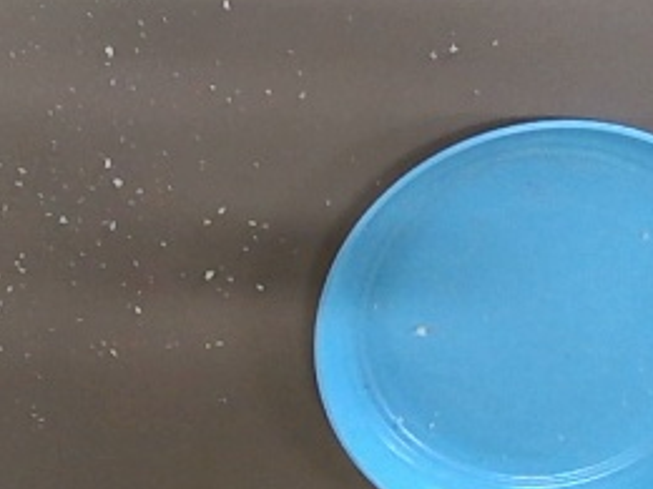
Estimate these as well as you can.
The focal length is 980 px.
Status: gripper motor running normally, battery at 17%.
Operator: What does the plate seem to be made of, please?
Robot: It looks like plastic.
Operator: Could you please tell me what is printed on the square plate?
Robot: The plate is round, with no visible print.
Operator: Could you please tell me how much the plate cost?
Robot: I'm sorry, but I can't tell the plate's price from a photo.
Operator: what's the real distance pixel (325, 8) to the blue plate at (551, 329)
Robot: My estimate is 0.170 m.
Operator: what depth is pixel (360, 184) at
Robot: It's roughly 0.412 m from the lens.
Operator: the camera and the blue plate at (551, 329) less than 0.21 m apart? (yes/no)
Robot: no
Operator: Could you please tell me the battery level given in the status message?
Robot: The status message gives the battery level as 17%.
